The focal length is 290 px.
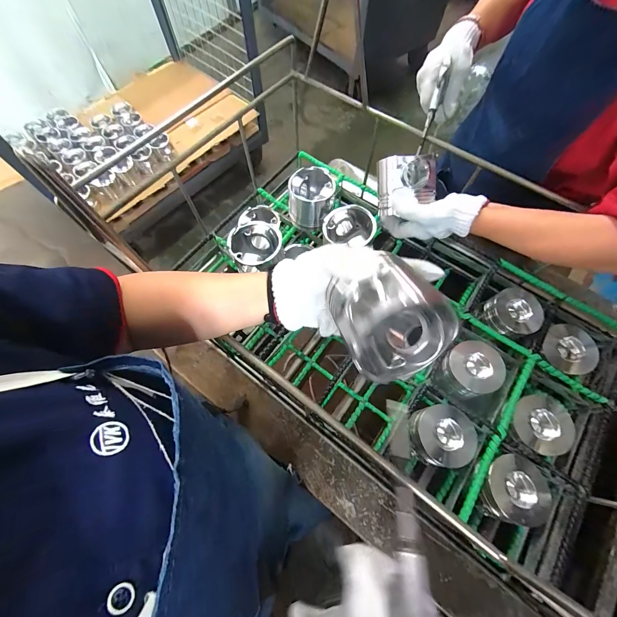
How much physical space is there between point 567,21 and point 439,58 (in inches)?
6.75

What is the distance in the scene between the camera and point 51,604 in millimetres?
122

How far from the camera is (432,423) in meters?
0.487

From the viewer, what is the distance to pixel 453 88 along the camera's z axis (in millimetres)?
492

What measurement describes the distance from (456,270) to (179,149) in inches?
58.18

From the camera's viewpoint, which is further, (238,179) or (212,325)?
(238,179)

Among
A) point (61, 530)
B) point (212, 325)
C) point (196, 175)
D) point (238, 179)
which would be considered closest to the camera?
point (61, 530)

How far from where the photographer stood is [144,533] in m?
0.157

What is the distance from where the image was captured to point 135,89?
151.4cm

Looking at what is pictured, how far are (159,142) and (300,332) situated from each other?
3.891 feet

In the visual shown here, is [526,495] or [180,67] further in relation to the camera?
[180,67]

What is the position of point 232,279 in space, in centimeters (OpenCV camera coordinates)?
(-8.7, -3.3, 32.8)

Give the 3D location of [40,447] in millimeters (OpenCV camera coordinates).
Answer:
(-134, 69, 144)

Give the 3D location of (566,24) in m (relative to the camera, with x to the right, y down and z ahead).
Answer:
(0.327, -0.361, 0.365)

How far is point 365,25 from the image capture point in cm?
166.0

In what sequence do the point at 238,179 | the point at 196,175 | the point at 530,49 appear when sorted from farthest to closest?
1. the point at 238,179
2. the point at 196,175
3. the point at 530,49

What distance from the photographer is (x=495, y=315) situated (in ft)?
1.881

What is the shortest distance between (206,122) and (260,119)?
27.6 centimetres

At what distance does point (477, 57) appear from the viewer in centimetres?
55.2

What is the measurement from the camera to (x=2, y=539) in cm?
12.2

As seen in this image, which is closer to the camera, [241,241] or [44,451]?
[44,451]

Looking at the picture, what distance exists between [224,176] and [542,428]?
5.590ft

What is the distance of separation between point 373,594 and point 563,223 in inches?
18.64
